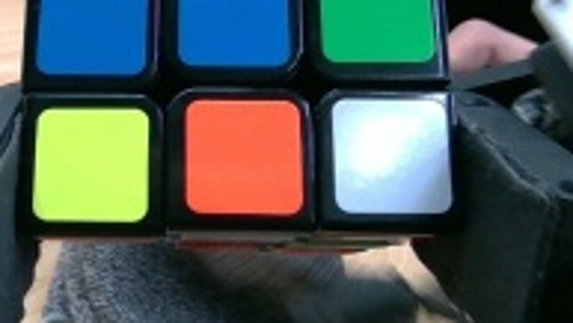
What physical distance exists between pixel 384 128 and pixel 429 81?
1.0 cm

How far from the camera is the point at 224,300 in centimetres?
29.9

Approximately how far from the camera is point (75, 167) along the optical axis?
0.285ft

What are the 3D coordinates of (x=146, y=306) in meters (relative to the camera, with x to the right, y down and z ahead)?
(-0.059, 0.061, 0.268)

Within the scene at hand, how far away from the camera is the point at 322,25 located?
0.318 ft

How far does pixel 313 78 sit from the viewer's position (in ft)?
0.32

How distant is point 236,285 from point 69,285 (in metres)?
0.08

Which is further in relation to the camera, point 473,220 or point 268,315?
point 268,315

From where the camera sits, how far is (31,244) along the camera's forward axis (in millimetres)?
93

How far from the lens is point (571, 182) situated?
8.1 centimetres

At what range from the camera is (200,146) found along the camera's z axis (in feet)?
0.29

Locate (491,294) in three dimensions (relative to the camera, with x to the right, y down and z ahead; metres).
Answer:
(0.026, 0.017, 0.091)

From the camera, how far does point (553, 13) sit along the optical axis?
0.20m

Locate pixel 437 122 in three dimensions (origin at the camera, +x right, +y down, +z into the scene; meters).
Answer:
(0.021, -0.006, 0.098)

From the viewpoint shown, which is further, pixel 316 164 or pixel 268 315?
pixel 268 315

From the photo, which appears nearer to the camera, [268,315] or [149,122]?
[149,122]

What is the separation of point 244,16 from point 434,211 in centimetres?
3.8

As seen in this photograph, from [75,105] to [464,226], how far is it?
57mm

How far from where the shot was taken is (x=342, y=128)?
9.5 cm

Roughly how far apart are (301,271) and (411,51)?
270 mm

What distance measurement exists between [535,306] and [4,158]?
6.7 centimetres
